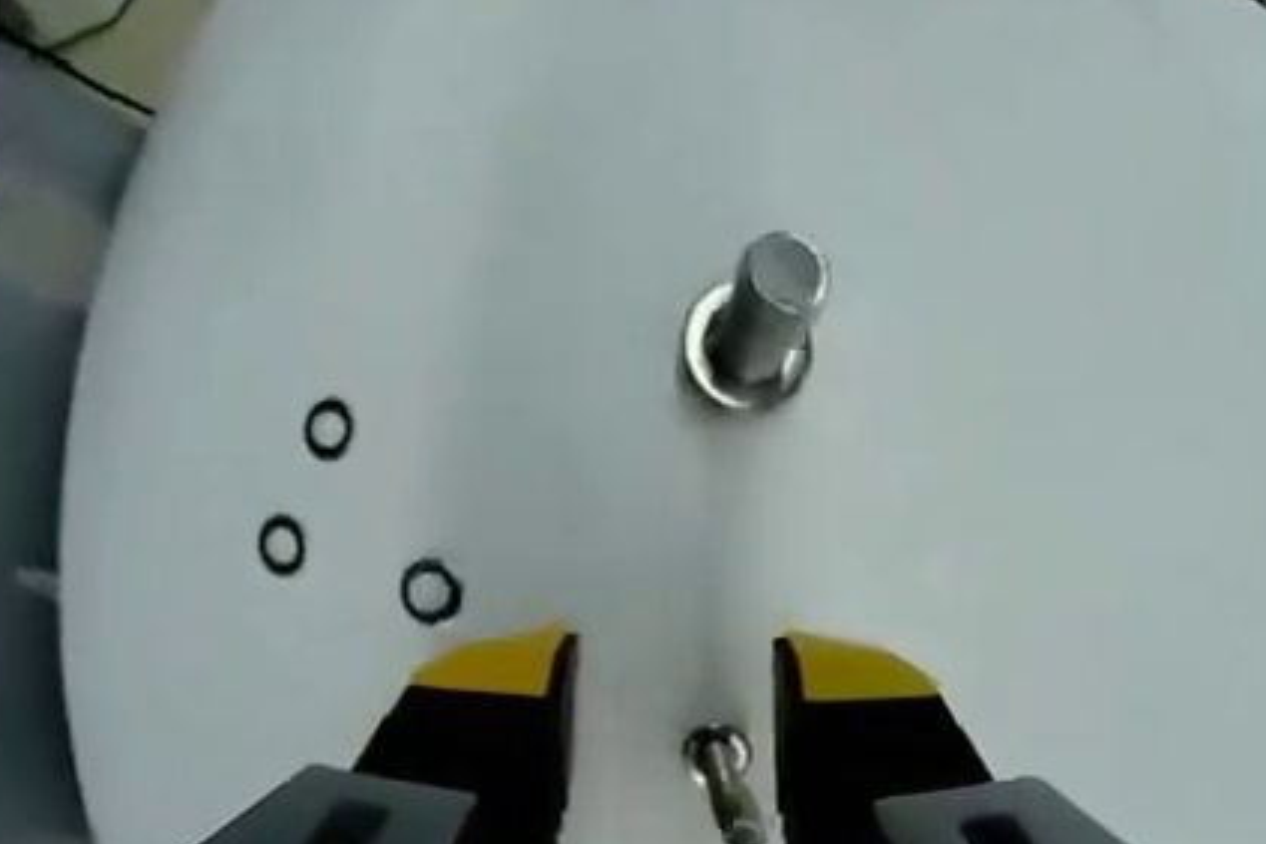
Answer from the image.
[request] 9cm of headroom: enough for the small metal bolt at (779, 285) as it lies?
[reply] yes
